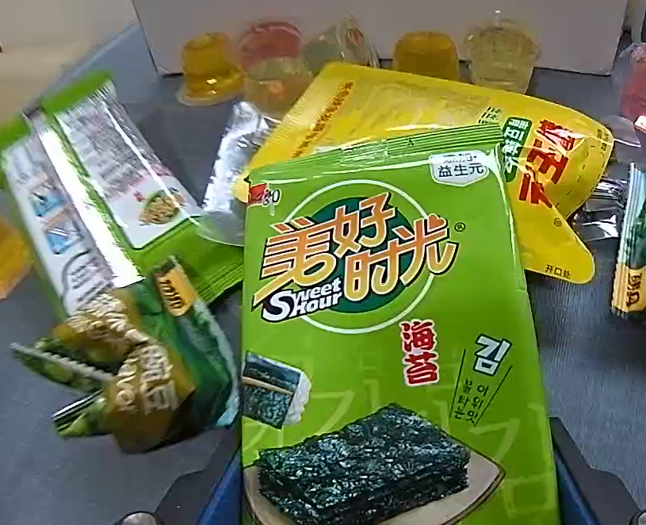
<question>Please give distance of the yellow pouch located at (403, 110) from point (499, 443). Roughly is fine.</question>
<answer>I get 5 inches.</answer>
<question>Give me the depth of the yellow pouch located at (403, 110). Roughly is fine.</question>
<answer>Roughly 7 inches.</answer>
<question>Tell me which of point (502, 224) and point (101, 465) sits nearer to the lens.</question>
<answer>Pretty sure it's point (502, 224).</answer>
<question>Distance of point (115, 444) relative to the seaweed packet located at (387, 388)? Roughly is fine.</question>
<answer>Just about 4 inches.</answer>
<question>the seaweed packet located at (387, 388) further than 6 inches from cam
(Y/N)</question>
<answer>N.</answer>
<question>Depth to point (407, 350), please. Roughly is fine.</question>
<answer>Looks like 4 inches.</answer>
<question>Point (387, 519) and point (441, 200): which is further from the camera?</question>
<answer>Point (441, 200) sits farther back.</answer>
